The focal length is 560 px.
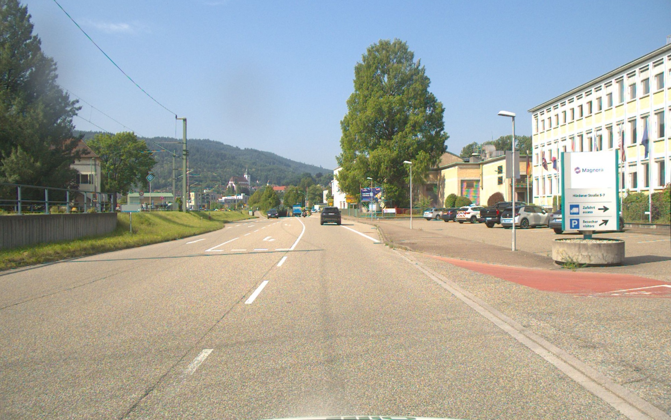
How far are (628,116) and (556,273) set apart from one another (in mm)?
36448

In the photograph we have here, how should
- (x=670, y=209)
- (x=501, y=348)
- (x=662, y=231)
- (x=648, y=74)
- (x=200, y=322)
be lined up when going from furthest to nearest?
(x=648, y=74) → (x=670, y=209) → (x=662, y=231) → (x=200, y=322) → (x=501, y=348)

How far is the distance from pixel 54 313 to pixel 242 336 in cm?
337

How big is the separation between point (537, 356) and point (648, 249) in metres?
15.7

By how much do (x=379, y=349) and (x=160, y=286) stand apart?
255 inches

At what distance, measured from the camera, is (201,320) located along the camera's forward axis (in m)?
7.76

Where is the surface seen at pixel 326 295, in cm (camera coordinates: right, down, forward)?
(-27, 151, 1013)

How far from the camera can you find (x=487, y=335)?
23.0 feet

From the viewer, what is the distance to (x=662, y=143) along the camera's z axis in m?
39.9

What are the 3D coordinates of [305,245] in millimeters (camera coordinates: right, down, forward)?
(-1475, 1553, 23503)

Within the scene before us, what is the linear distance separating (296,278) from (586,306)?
20.0 feet

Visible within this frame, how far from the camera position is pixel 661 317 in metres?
7.82

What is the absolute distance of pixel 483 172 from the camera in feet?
244

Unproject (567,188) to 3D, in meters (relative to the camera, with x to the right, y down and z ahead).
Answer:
(6.07, -0.45, 15.13)

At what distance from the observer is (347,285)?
11.5 meters

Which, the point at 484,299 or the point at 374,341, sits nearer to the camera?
the point at 374,341

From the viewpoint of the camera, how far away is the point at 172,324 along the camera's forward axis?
297 inches

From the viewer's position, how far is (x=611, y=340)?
6.59 meters

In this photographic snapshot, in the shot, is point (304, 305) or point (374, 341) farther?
point (304, 305)

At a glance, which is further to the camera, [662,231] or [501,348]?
[662,231]

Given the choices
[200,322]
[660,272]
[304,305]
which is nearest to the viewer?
[200,322]

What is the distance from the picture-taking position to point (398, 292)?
415 inches

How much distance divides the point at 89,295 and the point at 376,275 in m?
6.12
